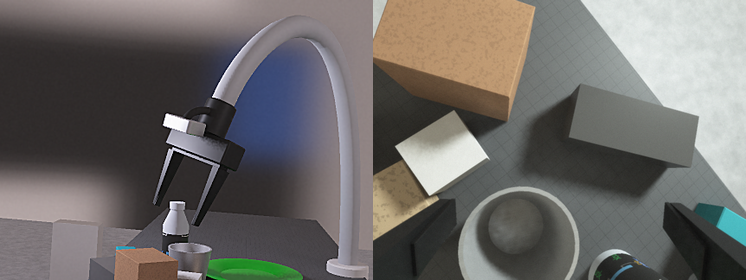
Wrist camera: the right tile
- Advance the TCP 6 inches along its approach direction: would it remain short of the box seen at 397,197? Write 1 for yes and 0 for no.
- 0
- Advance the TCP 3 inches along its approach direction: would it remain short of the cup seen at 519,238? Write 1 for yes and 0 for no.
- 1
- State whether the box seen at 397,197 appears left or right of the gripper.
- left
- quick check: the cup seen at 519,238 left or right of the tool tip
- left
